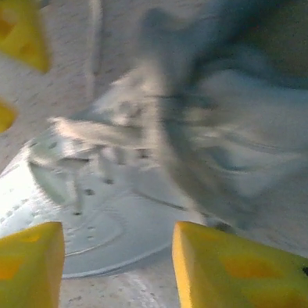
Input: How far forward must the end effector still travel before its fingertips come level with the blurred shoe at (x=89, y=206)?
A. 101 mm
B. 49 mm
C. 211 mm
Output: B.
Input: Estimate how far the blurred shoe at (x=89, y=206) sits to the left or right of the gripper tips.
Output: 14 mm left.
